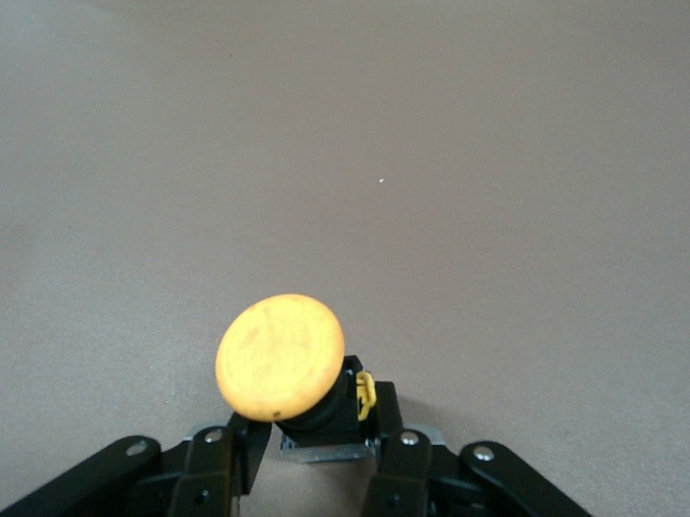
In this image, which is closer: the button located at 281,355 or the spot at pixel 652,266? It looks like the button located at 281,355 is nearer.
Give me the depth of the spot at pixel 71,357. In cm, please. Estimated at 21.3 centimetres.
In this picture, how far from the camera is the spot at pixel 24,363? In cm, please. It's 21.5 centimetres away.
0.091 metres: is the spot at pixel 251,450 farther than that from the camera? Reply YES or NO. YES
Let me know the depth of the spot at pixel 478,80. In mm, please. 269 millimetres or so.
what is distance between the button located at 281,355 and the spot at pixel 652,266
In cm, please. Somewhere around 17.7 centimetres.
